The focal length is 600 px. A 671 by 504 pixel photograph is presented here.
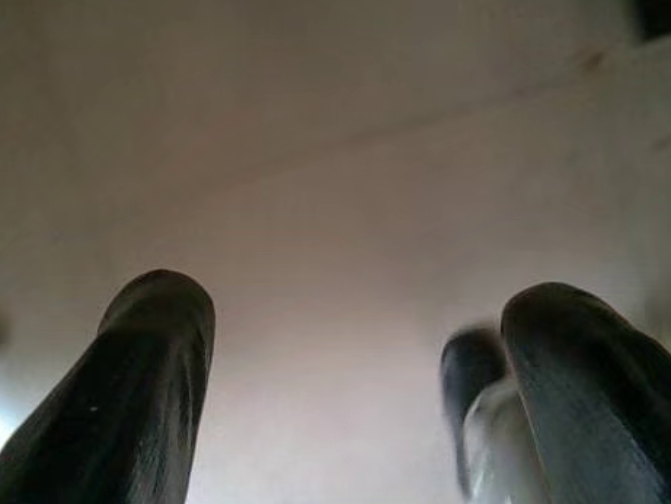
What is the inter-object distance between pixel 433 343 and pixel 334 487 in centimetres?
20.2

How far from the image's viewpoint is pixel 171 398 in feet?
0.24

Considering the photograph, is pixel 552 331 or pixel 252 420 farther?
pixel 252 420

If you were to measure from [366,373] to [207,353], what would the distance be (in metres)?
0.59

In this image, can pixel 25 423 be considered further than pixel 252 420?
No

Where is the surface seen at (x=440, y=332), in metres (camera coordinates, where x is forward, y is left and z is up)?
(0.670, -0.118, -0.091)

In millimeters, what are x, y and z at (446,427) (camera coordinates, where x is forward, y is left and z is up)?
(668, -125, -199)

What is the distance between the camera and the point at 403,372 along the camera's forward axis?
2.203 feet

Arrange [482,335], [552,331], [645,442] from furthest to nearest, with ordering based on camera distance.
[482,335]
[552,331]
[645,442]

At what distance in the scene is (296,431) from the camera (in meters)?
0.68

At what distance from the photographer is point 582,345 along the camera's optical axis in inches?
3.09

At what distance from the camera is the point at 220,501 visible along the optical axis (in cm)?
68.5

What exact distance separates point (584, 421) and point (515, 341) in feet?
0.09

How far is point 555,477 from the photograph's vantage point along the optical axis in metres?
0.08

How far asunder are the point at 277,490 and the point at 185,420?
0.66 meters

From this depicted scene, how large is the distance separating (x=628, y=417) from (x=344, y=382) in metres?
0.62

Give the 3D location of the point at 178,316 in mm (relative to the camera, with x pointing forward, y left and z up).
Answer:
(82, 22, -9)

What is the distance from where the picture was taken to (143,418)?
0.06 metres

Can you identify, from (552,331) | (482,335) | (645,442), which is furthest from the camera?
(482,335)

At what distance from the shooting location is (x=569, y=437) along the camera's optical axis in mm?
78

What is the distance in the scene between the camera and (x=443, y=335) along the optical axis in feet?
2.20

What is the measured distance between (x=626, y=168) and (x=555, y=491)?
67.8 centimetres

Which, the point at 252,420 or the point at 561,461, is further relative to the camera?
the point at 252,420
